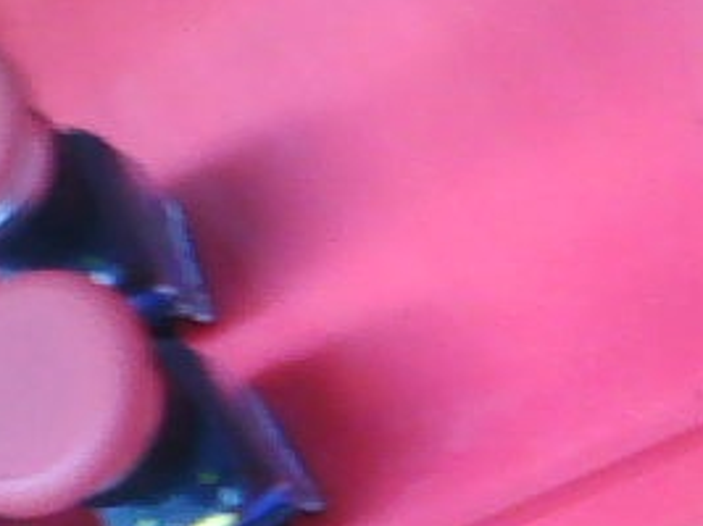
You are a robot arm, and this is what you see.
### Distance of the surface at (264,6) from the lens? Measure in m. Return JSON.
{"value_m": 0.31}

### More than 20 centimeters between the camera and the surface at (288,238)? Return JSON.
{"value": true}

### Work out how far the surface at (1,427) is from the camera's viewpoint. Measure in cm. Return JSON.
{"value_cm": 20}

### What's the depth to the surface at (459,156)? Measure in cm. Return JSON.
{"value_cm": 28}

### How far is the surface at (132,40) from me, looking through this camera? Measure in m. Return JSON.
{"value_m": 0.31}

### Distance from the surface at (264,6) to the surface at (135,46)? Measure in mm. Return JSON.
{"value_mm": 33}

